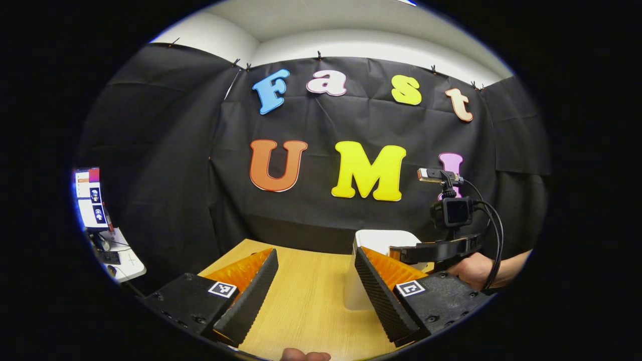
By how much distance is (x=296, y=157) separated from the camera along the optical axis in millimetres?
713

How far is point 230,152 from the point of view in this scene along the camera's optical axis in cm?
73.2

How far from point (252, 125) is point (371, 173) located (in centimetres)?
65.6

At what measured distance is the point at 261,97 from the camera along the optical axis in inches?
28.53

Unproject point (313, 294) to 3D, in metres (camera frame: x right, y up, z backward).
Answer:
(-0.019, -0.407, -0.407)

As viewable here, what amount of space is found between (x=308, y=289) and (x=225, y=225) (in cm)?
61.8

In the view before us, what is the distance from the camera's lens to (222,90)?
69.0cm

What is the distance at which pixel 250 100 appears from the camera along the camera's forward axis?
0.728m

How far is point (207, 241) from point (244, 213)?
0.327 meters

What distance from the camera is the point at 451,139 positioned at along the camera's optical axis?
58.8 centimetres

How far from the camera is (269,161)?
73.0cm

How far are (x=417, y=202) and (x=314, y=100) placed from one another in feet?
2.474

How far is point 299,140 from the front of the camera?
2.339ft

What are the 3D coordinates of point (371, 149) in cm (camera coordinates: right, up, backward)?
(23.4, 17.7, -67.7)

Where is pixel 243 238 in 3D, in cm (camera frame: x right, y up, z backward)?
(-42.3, -34.4, -77.4)

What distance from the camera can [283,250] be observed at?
0.682 metres

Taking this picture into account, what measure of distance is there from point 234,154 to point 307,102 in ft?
1.543

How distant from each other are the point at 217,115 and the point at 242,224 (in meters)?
0.732
